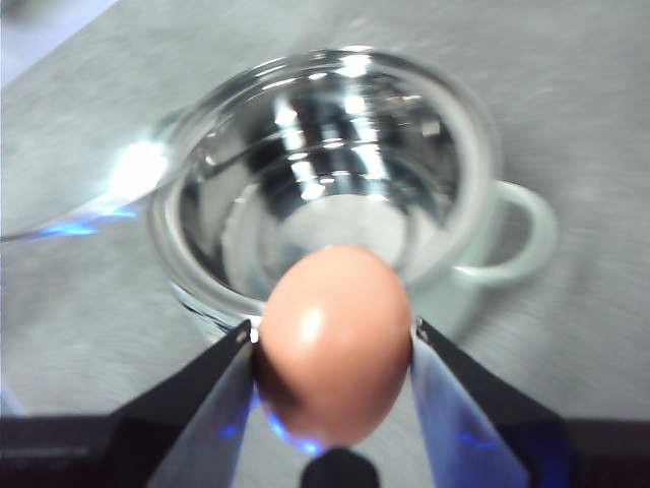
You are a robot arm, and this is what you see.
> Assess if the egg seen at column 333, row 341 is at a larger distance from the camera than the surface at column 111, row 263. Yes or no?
no
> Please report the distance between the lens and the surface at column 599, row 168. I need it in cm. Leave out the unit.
43.7
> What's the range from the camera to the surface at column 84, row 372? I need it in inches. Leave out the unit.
16.2
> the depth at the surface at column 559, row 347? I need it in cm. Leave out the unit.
35.6
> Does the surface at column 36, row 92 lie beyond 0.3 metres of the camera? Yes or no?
yes
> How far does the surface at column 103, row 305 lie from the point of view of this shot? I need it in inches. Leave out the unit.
17.6
